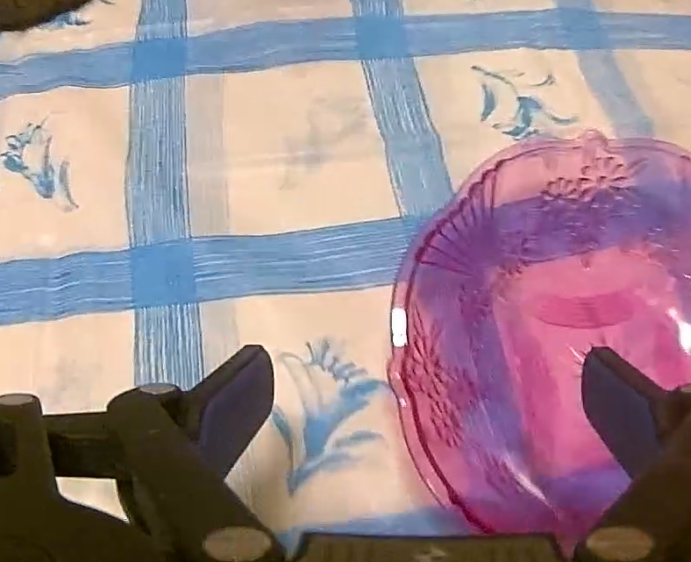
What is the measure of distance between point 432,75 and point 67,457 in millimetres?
255

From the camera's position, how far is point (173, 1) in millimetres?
313

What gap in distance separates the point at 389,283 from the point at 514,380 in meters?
0.061

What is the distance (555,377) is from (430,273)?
0.218 feet

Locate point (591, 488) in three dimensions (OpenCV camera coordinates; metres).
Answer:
(0.089, 0.080, 0.223)

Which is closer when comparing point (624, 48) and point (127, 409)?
point (127, 409)

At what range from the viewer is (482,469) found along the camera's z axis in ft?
0.693

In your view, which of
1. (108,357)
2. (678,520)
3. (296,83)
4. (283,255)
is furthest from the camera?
(296,83)

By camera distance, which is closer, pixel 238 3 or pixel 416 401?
pixel 416 401

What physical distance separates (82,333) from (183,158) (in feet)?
0.285

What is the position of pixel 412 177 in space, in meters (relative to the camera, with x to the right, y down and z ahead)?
(0.028, -0.044, 0.275)

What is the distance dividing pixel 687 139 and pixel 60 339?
304mm

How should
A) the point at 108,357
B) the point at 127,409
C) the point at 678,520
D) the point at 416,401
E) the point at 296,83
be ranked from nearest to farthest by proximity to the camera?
the point at 678,520 → the point at 127,409 → the point at 416,401 → the point at 108,357 → the point at 296,83

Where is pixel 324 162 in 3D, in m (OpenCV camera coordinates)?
(-0.010, -0.050, 0.276)

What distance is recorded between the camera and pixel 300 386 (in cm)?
23.6

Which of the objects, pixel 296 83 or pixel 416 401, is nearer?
pixel 416 401

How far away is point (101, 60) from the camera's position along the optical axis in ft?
0.966

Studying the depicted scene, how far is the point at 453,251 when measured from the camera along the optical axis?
0.239 metres

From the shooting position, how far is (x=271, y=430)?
22.9cm

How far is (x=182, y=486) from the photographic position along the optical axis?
0.078 metres

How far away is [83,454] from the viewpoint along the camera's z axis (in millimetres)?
94

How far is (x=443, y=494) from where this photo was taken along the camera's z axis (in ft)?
0.609

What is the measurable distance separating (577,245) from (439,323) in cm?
7.8
